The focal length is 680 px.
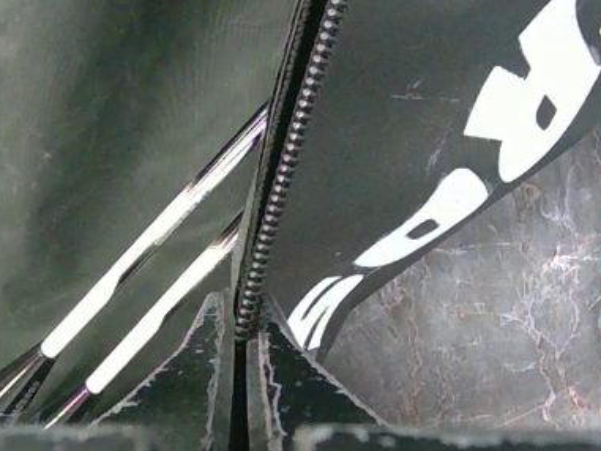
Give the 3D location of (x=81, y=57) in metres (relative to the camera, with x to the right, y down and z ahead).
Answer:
(-0.092, -0.070, 0.280)

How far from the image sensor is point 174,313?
0.30 meters

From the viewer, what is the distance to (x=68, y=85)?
284 millimetres

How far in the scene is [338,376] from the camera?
11.72 inches

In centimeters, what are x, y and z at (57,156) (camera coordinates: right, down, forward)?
(-10.7, -3.0, 29.3)

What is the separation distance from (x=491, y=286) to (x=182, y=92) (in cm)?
14.9

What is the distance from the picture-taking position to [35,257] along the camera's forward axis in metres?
0.31

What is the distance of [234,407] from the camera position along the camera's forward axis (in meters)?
0.09

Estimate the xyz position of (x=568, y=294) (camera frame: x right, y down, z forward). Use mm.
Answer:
(105, 27, 276)

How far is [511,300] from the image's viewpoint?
28.0 centimetres

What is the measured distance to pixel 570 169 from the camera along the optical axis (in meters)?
0.27

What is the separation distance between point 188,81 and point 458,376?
0.17 m

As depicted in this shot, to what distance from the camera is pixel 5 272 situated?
0.31 meters

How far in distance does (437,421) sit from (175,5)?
205 millimetres

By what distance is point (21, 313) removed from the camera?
317 mm

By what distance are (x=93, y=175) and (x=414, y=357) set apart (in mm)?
159

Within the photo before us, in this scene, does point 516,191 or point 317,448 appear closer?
point 317,448

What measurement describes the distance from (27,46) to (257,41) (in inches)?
3.87

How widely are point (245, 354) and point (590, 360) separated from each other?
21.6 cm
